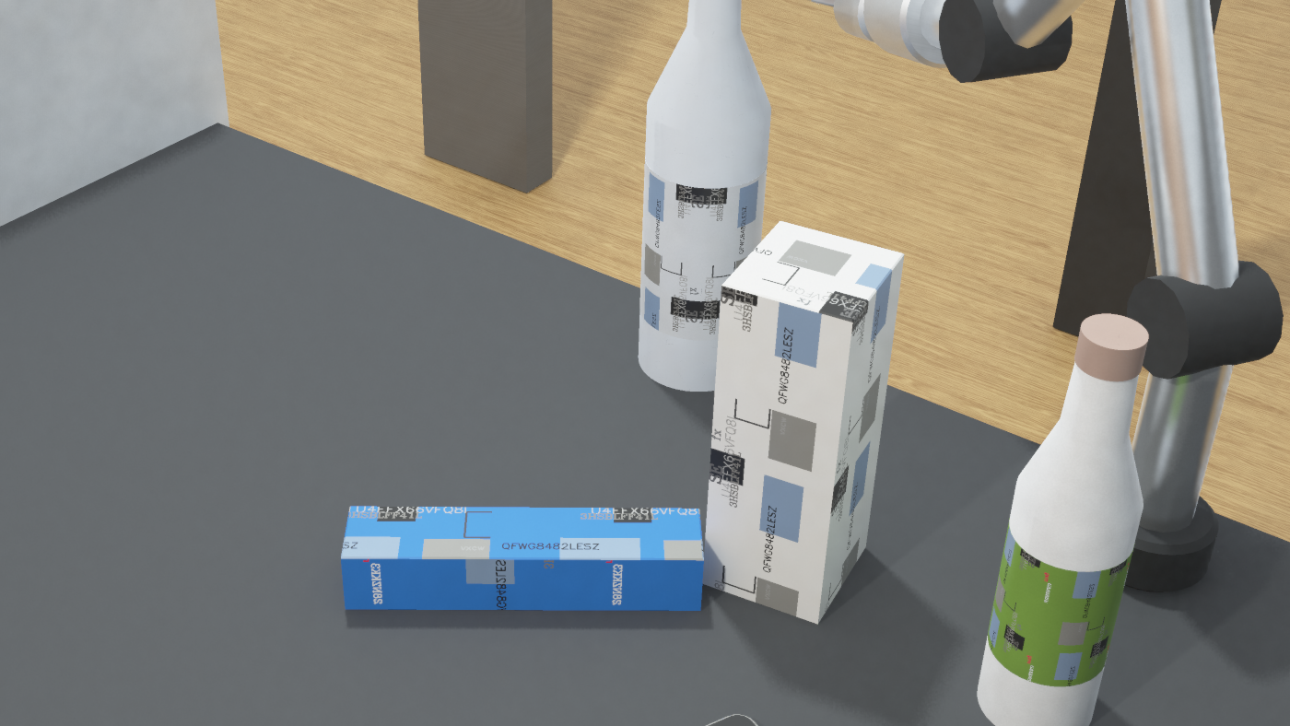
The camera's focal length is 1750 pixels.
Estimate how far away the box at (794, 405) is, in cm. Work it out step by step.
Real span ≈ 21.1 cm
Edges: (768, 606), (818, 232)
Apparent span = √((818 − 768)² + (606 − 232)²) = 377 px
Depth = focal length × real span ÷ apparent span = 1750 × 21.1 ÷ 377 = 97.9 cm
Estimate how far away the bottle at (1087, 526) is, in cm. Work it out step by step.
Real span ≈ 5.9 cm
Edges: (1011, 511), (1135, 536)
Apparent span = √((1135 − 1011)² + (536 − 511)²) = 126 px
Depth = focal length × real span ÷ apparent span = 1750 × 5.9 ÷ 126 = 81.9 cm
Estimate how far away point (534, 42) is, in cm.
261.1
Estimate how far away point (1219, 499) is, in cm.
215.0
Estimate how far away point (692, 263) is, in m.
1.089
